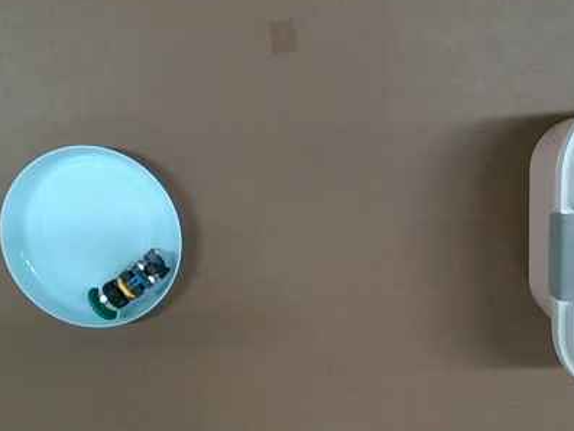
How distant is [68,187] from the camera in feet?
1.860

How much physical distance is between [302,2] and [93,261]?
329 millimetres

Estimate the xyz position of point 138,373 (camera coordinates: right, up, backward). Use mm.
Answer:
(-160, -171, -596)

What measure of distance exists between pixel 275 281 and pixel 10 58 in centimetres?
34.0

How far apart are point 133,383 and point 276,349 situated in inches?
6.34

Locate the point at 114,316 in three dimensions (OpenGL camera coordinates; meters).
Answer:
(-0.176, -0.103, -0.569)

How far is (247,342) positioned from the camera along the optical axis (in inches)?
22.99

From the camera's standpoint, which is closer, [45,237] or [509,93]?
[509,93]

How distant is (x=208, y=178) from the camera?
0.561 meters

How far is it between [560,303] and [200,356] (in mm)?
356

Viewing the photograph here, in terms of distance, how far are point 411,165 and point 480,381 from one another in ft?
0.783

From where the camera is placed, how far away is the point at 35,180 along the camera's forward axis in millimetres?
564

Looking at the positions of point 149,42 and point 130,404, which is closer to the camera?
point 149,42

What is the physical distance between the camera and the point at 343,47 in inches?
21.08

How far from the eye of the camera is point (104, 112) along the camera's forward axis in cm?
55.7

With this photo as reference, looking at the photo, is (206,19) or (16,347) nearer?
(206,19)

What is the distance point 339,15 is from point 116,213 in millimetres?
290

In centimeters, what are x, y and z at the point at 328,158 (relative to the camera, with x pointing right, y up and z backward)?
(4.1, 5.5, -55.2)

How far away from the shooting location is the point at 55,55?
0.552m

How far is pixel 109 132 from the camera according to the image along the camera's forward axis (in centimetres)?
56.0

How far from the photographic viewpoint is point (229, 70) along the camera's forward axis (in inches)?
21.43
